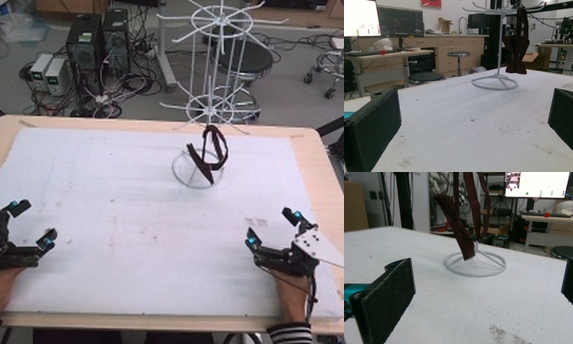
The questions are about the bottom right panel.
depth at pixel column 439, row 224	3248 mm
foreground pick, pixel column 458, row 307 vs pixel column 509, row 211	pixel column 458, row 307
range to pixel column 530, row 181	1508 mm
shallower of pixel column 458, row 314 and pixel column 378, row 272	pixel column 458, row 314
